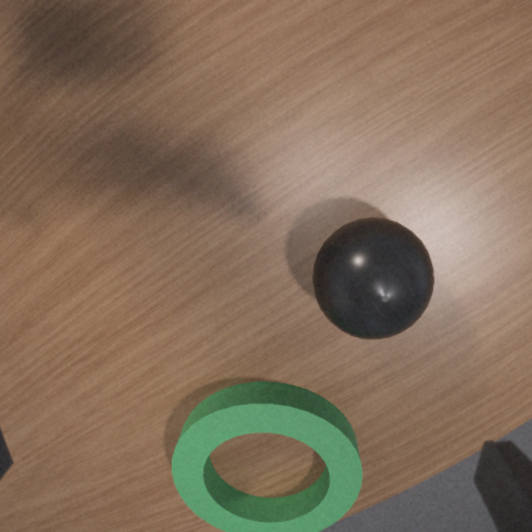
Input: Relative to the gripper, where exactly is the ball at (x=372, y=278): left/right, above/below, ahead/behind? [centimetres]
Output: right 4.5, up 1.0, forward 9.9
Input: Relative to the gripper, where exactly is the point at (x=33, y=464): left/right, above/below, ahead/behind? [centimetres]
Output: left 18.5, down 15.8, forward 15.4
Input: Relative to the gripper, where exactly is the point at (x=208, y=64): left/right, above/below, ahead/behind? [centimetres]
Output: left 2.9, up 10.5, forward 15.6
Input: Which is closer to the gripper's jaws: the point at (x=79, y=456), or the roll of tape at (x=270, y=416)?
Output: roll of tape at (x=270, y=416)
